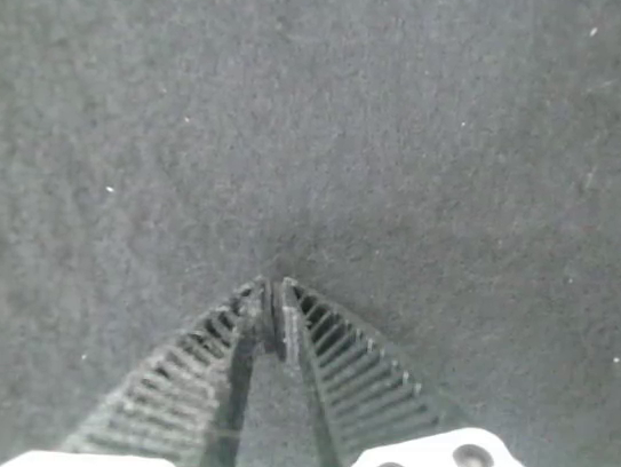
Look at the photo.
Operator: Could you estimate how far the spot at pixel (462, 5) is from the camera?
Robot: 0.119 m.
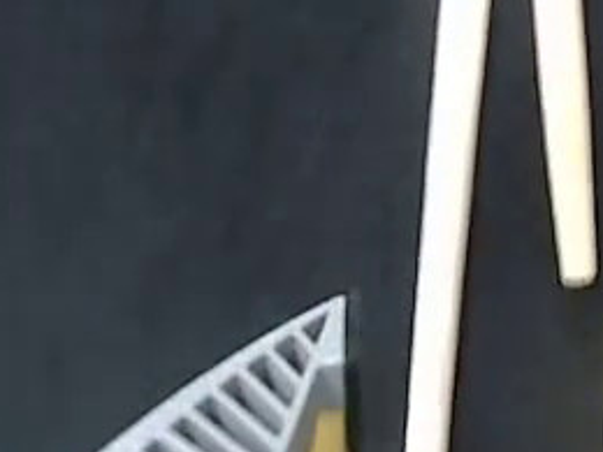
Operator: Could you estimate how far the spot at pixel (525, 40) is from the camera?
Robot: 0.128 m.
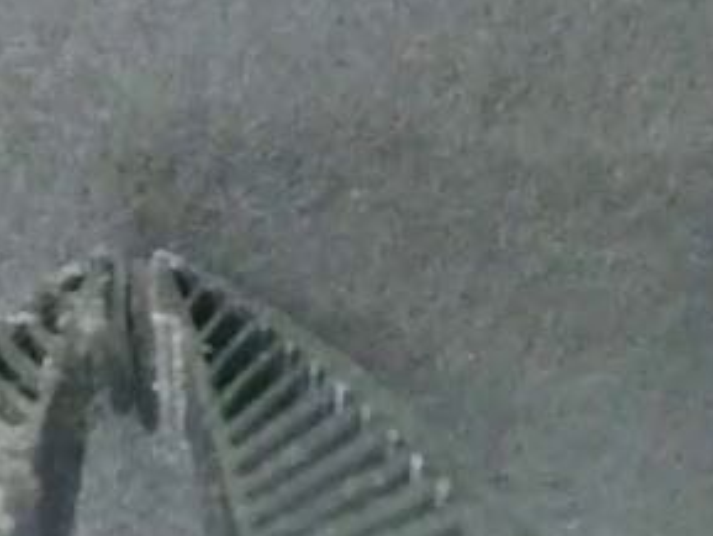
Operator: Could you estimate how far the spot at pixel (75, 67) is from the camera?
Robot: 0.122 m.
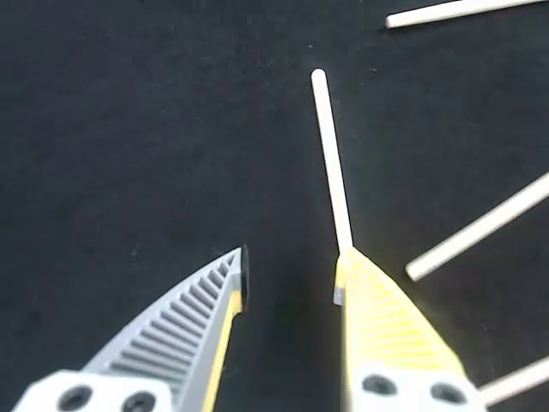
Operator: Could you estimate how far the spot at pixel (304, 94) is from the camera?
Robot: 0.166 m.
